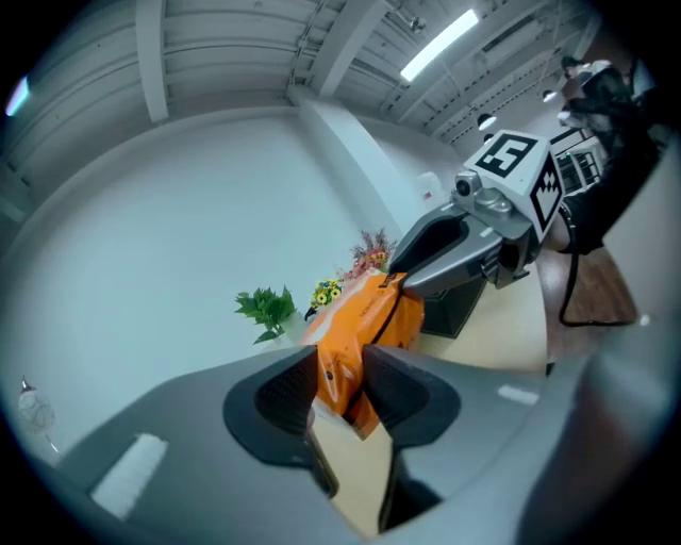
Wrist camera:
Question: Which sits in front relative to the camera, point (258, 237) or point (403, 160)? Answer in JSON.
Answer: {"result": "point (258, 237)"}

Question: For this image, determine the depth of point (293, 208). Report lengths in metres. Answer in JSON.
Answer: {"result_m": 1.117}

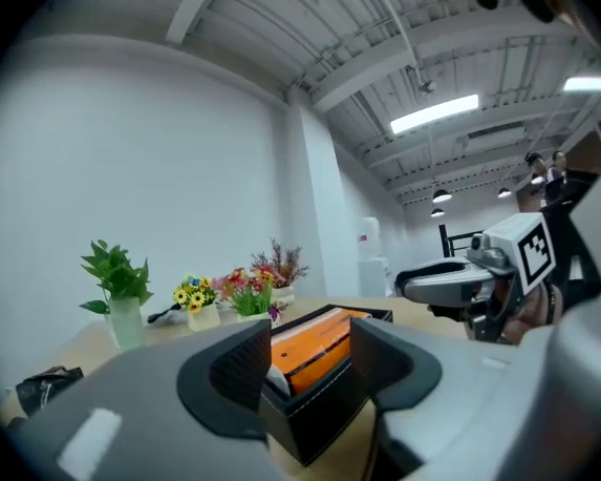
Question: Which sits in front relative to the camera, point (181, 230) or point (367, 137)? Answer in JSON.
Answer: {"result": "point (181, 230)"}

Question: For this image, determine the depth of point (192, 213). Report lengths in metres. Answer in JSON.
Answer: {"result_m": 0.834}

